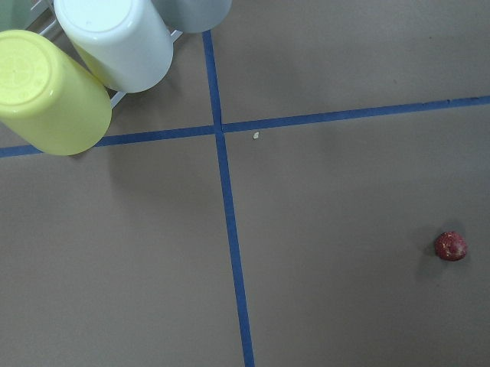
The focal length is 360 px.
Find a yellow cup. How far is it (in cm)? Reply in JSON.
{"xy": [55, 105], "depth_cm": 22.6}
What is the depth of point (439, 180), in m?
0.397
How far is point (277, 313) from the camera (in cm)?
36.9
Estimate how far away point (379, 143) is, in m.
0.396
